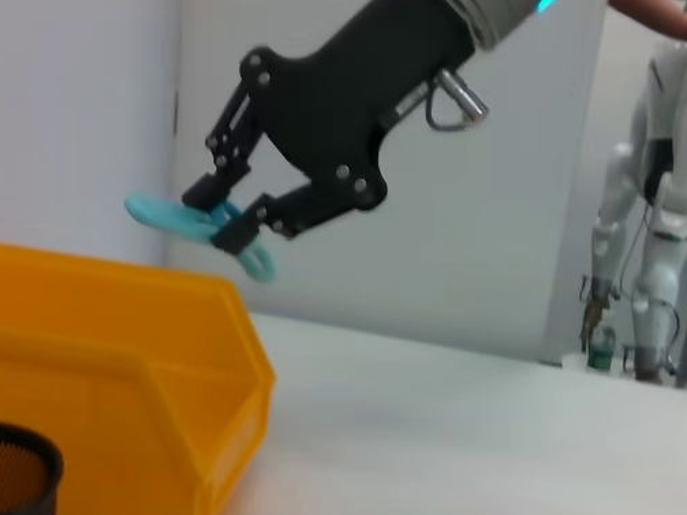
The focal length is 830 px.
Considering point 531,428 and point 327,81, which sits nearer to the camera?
point 327,81

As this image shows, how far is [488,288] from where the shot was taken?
0.804 meters

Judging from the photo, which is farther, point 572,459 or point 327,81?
point 572,459

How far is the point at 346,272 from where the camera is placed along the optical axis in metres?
0.832

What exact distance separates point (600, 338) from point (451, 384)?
1.574 metres

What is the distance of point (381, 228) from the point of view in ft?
2.669

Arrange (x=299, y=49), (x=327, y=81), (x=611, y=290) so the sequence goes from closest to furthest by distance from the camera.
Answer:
(x=327, y=81) → (x=299, y=49) → (x=611, y=290)

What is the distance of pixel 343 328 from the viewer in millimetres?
849

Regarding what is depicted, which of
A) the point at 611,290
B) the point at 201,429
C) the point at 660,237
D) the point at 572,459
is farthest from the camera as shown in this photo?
the point at 611,290

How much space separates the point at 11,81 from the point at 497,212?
0.435 m

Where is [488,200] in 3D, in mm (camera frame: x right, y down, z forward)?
(137, -54, 785)

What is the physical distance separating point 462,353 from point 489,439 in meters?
0.177

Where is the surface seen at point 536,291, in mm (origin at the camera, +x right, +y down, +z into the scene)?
(184, 33, 795)

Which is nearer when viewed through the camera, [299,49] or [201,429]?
[201,429]

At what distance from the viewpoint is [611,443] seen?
2.079ft

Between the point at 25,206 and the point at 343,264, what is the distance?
323mm

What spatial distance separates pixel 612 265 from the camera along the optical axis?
224.4 centimetres

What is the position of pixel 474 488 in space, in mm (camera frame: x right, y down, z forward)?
(86, 151, 546)

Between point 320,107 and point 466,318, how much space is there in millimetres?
453

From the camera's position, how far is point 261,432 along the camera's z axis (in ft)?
1.694

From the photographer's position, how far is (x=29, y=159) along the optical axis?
60.2 centimetres

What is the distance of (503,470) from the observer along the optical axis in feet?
1.880

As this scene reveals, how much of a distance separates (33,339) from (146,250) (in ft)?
1.401
